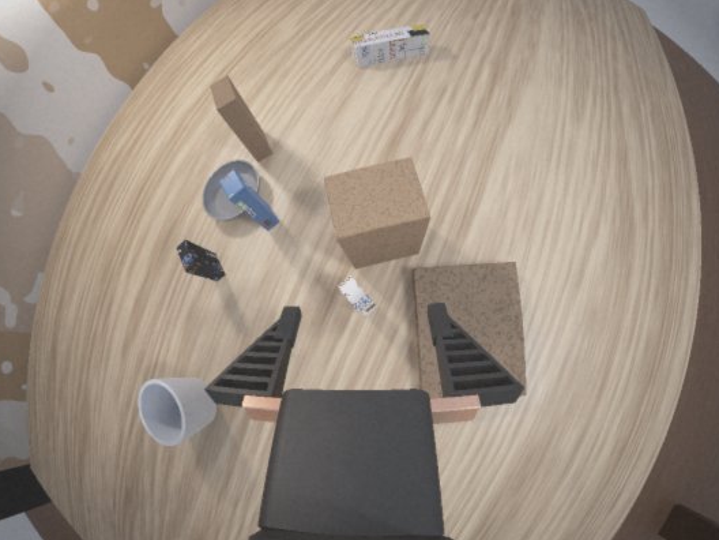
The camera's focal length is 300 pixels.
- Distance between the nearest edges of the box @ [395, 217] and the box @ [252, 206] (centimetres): 7.0 centimeters
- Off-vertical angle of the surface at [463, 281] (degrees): 90 degrees
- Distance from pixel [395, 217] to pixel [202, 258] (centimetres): 19.6 centimeters
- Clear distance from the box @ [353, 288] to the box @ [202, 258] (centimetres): 13.6 centimeters
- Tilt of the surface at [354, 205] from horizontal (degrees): 0 degrees
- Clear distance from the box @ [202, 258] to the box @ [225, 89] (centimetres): 11.6 centimeters
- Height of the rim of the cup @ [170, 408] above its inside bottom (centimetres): 6.2 centimeters
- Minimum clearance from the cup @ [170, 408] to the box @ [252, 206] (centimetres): 17.4 centimeters
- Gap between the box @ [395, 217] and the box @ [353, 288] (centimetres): 1.6 centimeters
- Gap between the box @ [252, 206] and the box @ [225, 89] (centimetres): 6.3 centimeters
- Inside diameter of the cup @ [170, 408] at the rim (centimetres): 5.8 centimeters
